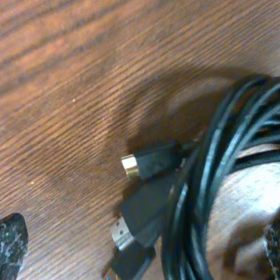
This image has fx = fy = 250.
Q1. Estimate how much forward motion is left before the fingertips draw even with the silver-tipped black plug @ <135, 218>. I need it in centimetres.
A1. Approximately 1.6 cm.

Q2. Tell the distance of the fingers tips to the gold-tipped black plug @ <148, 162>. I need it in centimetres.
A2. Looks like 3.2 cm.

